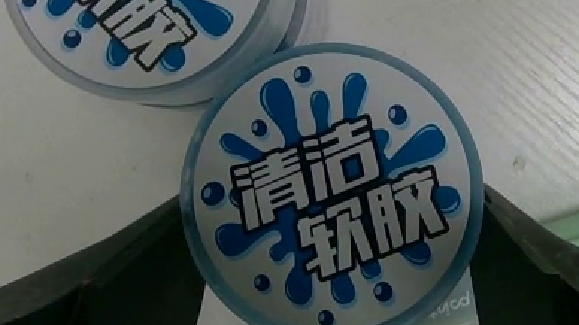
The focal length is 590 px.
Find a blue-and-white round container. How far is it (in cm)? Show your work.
Pixel: (332, 178)
Opposite edges: (226, 303), (439, 90)
Span in pixels = sqrt((439 - 226)**2 + (303 - 90)**2) = 301 px
Real span ~ 6.3 cm
Distance from the camera = focal length * real span / span in pixels = 590 * 6.3 / 301 = 12.3 cm
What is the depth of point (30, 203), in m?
0.198
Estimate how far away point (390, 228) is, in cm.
12.3
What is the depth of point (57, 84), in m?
0.199
